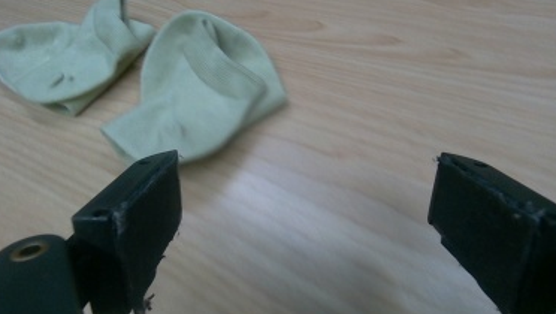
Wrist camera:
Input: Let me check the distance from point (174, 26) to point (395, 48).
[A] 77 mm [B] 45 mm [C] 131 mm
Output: [C] 131 mm
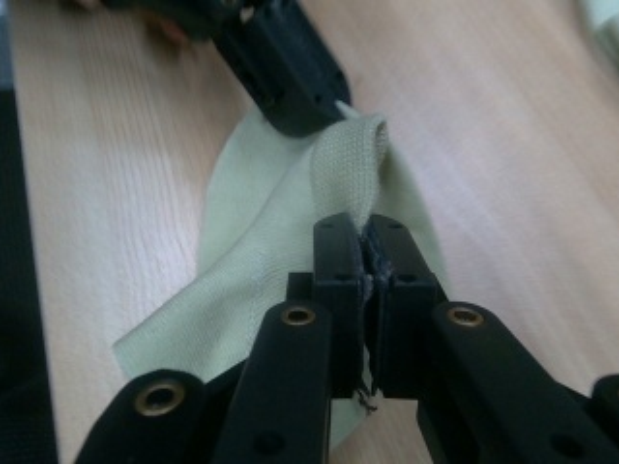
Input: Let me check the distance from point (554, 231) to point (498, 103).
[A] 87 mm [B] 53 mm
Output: [B] 53 mm
